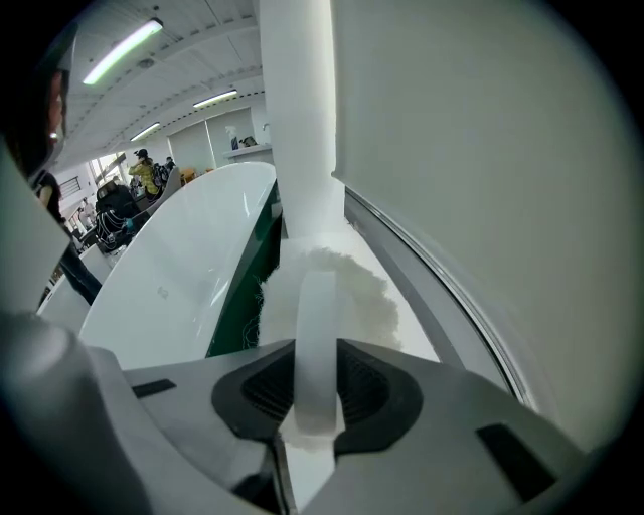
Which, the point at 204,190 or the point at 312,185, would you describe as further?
the point at 204,190

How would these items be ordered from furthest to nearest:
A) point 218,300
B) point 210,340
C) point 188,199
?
point 188,199, point 218,300, point 210,340

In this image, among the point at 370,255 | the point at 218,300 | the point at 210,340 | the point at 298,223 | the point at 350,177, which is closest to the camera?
the point at 210,340

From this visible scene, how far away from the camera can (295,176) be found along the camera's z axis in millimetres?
385

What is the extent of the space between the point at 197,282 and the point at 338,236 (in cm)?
75.3

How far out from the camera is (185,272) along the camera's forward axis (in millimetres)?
637

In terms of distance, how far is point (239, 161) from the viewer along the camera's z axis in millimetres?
1011

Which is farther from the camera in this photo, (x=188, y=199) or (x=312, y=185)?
(x=188, y=199)

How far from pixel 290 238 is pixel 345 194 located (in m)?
0.353

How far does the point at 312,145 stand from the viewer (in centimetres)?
33.8

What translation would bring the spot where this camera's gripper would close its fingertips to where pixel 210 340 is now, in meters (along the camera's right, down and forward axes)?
(-0.144, 0.054, 0.060)

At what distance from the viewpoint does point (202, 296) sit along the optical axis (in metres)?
0.638

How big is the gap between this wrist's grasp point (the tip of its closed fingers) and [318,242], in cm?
36.1

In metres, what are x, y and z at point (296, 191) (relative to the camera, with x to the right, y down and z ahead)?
(-0.074, -0.201, 0.410)

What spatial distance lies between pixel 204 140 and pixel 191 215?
555.9 centimetres

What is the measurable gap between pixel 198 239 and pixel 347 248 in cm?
81.8

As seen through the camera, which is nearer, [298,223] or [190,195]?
[298,223]

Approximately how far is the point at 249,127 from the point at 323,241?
5.630 meters

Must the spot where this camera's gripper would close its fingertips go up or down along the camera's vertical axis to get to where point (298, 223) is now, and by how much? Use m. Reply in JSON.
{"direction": "up", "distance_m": 0.171}

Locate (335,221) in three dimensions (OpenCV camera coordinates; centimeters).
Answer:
(4.3, -12.7, 47.5)

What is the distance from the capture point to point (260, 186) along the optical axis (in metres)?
0.675

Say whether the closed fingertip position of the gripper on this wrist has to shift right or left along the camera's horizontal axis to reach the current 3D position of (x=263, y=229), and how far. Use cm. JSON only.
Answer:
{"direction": "left", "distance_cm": 18.7}

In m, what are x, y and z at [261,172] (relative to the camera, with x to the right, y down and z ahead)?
(-0.312, -0.457, 0.686)

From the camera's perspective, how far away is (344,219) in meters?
0.542

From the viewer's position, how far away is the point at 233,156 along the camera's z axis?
0.966 metres

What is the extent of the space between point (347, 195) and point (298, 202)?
0.299 m

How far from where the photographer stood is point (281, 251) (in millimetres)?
433
